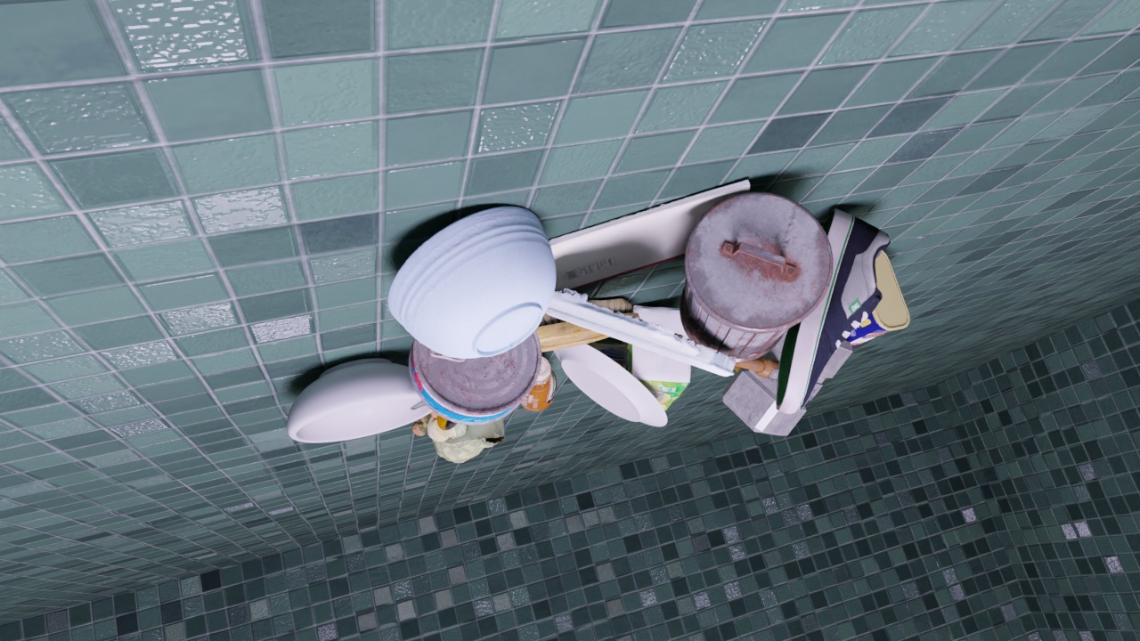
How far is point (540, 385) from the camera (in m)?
1.143
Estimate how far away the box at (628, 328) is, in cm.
82.0
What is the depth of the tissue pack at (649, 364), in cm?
111.7
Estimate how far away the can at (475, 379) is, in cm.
83.3
